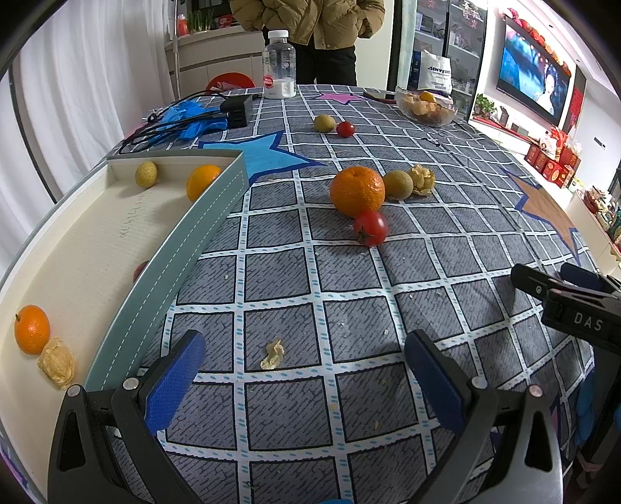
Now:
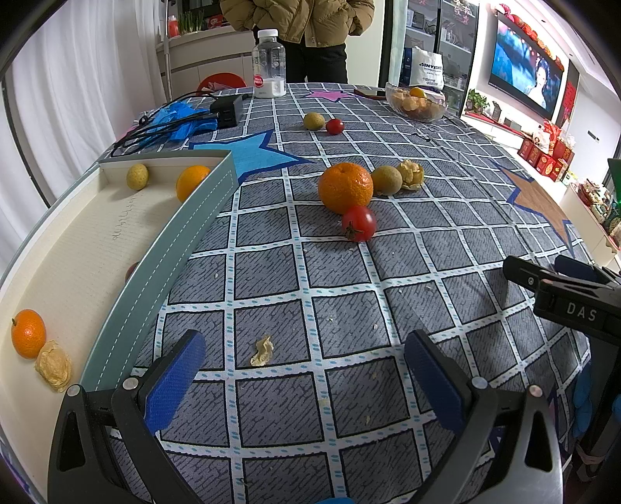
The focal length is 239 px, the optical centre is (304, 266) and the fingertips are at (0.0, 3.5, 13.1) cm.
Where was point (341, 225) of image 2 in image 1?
[353, 229]
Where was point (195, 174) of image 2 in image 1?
[206, 174]
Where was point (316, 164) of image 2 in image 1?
[327, 167]
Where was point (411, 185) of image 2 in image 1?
[422, 190]
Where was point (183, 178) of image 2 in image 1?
[194, 178]
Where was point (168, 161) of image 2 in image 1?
[178, 159]
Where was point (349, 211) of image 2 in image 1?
[361, 216]
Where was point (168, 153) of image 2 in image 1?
[178, 152]
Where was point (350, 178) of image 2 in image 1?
[363, 182]
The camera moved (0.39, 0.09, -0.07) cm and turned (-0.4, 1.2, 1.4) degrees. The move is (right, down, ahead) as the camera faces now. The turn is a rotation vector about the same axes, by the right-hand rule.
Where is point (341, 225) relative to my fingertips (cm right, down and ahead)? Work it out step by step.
In image 1: (353, 229)
Lens distortion: small
Without the rotation = (353, 229) rotated by (0.4, -1.2, -1.4) degrees = (347, 226)
Disparity in x = 347 − 341 = 6 px, too small to triangulate
Depth ≈ 15.3 cm
Right of the camera = (x − centre x) × depth ÷ focal length = (341 − 304) × 15.3 ÷ 239 = 2.4 cm
Down from the camera = (y − centre y) × depth ÷ focal length = (225 − 266) × 15.3 ÷ 239 = -2.6 cm
Offset = (right, down, depth) − fingertips = (2.4, -2.6, 15.3) − (0.0, 3.5, 13.1) = (2.4, -6.1, 2.2) cm
Would the fingertips close on that exact spot? no
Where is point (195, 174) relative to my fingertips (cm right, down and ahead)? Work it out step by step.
In image 1: (206, 174)
Lens distortion: too large to triangulate
Depth ≈ 15.3 cm
Right of the camera ≈ -8.0 cm
Down from the camera ≈ -6.7 cm
Offset = (right, down, depth) − fingertips = (-8.0, -6.7, 15.3) − (0.0, 3.5, 13.1) = (-8.0, -10.2, 2.2) cm
Would the fingertips close on that exact spot? no
